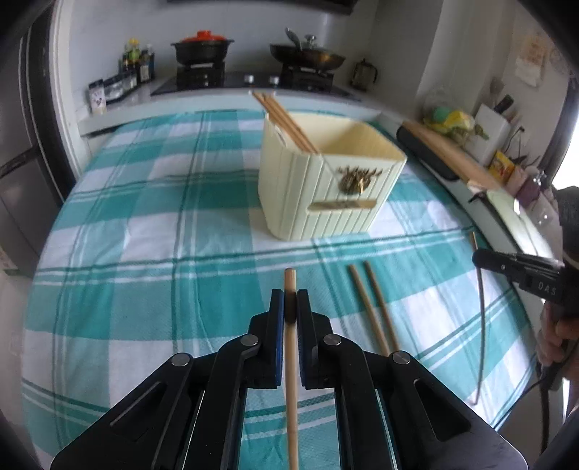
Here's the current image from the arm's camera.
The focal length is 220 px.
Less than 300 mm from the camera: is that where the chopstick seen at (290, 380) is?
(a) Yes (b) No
(a)
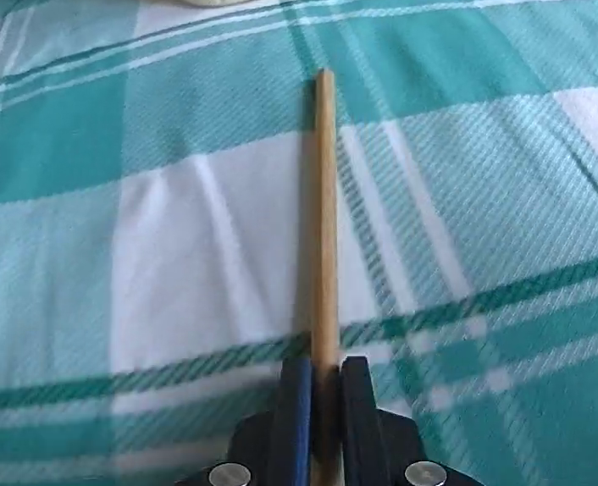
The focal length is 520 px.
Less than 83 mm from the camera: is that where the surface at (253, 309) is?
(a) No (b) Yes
(a)
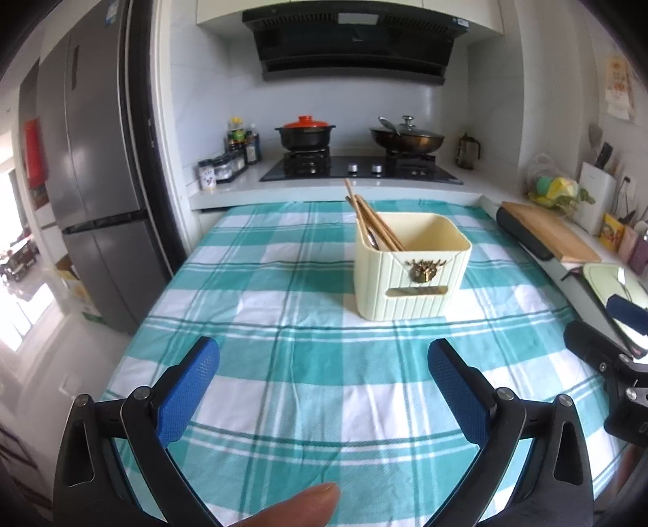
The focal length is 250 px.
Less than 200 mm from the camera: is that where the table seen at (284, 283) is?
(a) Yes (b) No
(b)
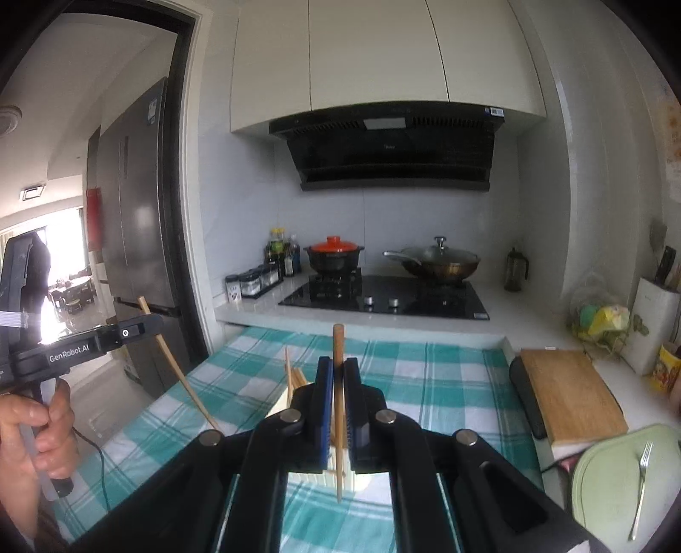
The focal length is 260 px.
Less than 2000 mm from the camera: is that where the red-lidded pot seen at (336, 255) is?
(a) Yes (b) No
(a)
